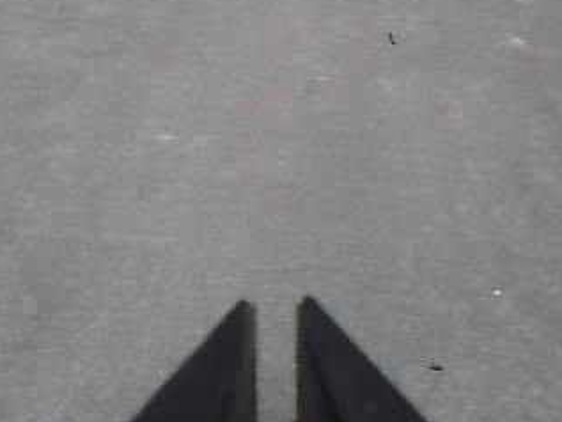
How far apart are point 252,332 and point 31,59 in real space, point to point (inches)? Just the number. 13.4
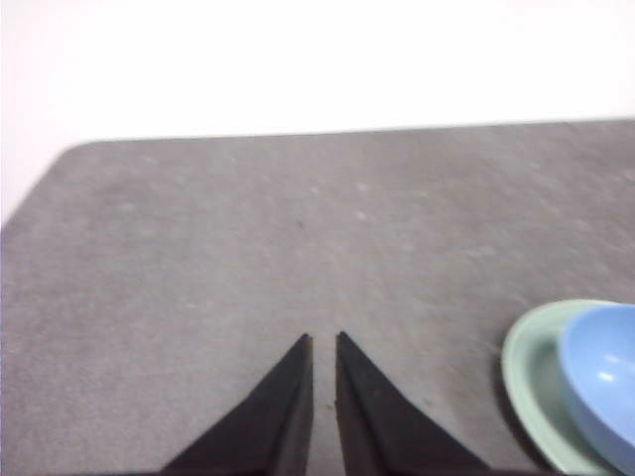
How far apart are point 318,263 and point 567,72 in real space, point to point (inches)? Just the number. 23.7
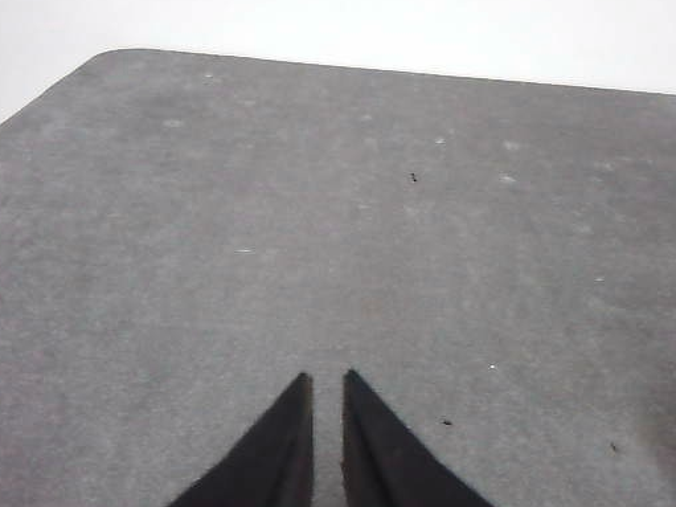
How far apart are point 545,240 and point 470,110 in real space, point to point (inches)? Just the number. 9.5
